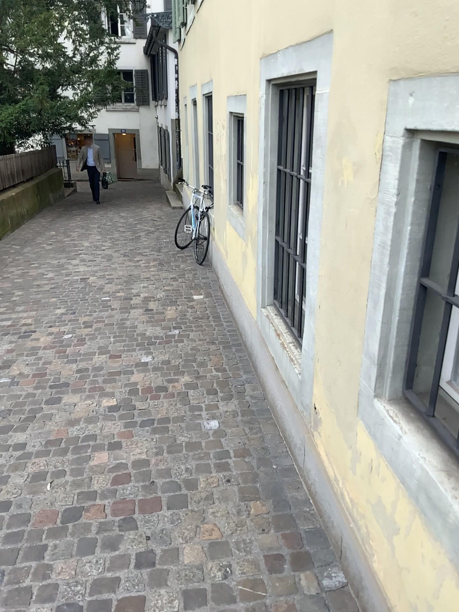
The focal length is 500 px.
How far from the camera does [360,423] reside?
5.34ft

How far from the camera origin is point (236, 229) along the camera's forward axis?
4309 mm

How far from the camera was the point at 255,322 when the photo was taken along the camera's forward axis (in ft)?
11.2

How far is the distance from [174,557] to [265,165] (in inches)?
85.0

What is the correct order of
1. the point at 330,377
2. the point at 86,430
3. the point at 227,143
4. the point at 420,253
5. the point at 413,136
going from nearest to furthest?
the point at 413,136
the point at 420,253
the point at 330,377
the point at 86,430
the point at 227,143

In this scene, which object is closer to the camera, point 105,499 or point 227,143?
point 105,499

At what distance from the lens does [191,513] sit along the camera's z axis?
7.04 feet

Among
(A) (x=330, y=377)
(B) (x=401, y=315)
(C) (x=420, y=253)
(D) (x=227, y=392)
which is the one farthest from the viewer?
(D) (x=227, y=392)

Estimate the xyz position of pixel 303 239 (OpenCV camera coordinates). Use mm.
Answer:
(325, -261, 2184)

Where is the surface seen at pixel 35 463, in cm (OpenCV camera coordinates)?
(-97, 83, 254)

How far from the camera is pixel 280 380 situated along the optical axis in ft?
9.25

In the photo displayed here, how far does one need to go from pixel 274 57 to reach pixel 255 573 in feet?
7.54

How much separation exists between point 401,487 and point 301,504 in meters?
0.91

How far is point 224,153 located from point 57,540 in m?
3.72

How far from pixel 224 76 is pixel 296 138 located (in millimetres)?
2562

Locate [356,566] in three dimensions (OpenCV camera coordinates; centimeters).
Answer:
(44, 92, 174)

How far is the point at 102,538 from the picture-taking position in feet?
6.68

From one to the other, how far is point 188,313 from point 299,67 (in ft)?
9.51

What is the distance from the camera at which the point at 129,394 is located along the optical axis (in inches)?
127

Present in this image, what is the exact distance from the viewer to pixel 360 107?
4.99 ft

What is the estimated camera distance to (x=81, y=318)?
466 cm

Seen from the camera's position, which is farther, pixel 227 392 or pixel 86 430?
pixel 227 392

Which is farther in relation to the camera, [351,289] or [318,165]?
[318,165]
